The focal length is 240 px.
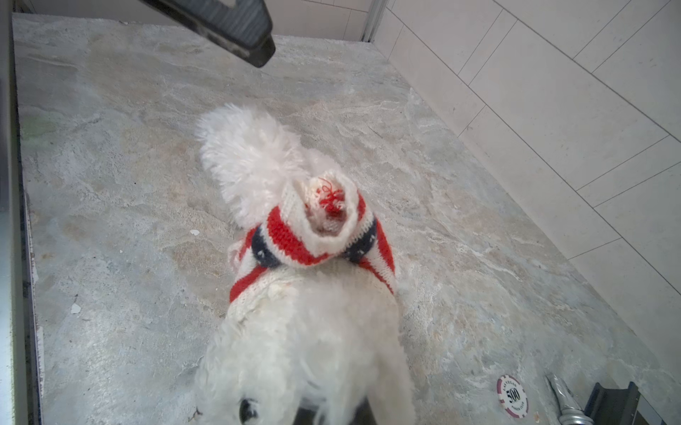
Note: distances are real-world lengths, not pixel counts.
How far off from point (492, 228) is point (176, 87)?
57.3 cm

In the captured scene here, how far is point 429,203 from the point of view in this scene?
16.30 inches

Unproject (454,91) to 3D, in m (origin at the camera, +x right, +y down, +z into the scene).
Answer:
(0.301, -0.307, 0.569)

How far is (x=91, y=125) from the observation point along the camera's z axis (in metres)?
0.296

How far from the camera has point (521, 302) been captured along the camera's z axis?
1.197 feet

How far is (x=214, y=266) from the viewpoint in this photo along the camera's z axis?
25.7cm

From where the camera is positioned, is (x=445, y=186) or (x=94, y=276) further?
(x=445, y=186)

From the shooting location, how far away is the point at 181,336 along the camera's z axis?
21.9 centimetres

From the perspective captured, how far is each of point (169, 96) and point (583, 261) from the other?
2.537 ft

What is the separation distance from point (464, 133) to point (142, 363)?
0.692 meters

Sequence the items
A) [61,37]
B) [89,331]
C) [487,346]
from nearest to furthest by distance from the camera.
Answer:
[89,331] → [487,346] → [61,37]

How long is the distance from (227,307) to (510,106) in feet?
2.033

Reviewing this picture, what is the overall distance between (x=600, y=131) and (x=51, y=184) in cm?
76.7

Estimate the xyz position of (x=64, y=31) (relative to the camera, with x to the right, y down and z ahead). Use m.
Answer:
(-0.392, -0.278, 0.359)

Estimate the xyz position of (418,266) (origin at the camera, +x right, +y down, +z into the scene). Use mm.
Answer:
(128, 50, 339)

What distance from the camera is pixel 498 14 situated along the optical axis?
46.8 cm

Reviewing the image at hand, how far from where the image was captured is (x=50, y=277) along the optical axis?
0.695ft

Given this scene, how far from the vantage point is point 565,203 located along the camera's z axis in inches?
18.11

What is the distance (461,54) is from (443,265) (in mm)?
474

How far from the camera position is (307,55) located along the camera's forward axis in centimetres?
53.9

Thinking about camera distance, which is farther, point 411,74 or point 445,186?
point 411,74

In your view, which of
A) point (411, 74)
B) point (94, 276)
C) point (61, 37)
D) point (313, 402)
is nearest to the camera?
point (313, 402)
